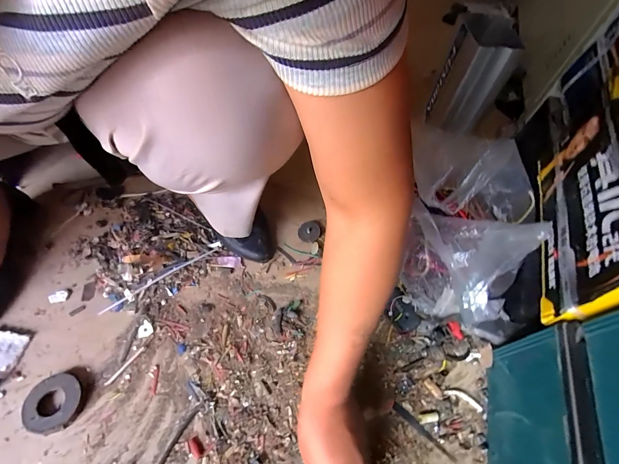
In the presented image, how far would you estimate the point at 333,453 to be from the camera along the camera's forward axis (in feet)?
1.003

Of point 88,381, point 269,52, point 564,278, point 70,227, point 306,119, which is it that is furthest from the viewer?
point 70,227

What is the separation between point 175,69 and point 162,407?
0.416 meters

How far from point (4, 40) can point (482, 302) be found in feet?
1.318

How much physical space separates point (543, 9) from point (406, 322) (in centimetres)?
84.1

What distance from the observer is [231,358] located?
43.3 cm

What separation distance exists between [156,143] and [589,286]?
1.370ft

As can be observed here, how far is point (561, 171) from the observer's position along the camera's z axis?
1.426ft

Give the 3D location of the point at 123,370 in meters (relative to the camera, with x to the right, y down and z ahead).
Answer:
(-0.255, 0.190, 0.421)

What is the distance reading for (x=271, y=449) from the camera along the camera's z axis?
38.1 cm

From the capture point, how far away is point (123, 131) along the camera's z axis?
0.635 ft

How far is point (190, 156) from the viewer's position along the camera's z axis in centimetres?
19.5

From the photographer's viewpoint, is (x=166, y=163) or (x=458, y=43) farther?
(x=458, y=43)

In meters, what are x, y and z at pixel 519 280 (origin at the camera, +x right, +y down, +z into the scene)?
(0.329, 0.076, 0.479)

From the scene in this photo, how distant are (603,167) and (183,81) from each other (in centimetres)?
44.7

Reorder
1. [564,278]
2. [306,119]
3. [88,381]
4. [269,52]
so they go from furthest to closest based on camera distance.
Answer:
[88,381], [564,278], [306,119], [269,52]

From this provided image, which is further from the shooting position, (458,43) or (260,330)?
(458,43)

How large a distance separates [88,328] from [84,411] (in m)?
0.111

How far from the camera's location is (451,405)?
1.367 feet

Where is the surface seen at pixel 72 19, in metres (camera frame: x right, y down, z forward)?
(-0.094, -0.084, 0.121)

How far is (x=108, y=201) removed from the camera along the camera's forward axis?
1.846 ft

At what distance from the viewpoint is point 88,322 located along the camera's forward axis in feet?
1.487

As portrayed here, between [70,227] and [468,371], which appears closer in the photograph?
[468,371]
